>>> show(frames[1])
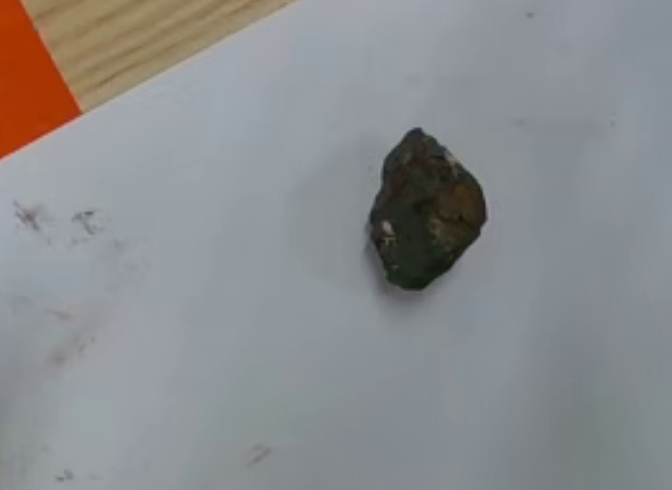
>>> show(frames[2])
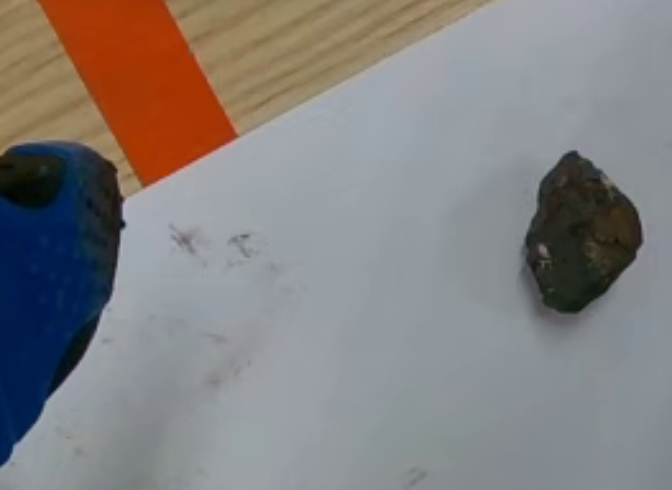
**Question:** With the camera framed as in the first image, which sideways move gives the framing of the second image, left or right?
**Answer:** Left

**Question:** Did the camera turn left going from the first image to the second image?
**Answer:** Yes

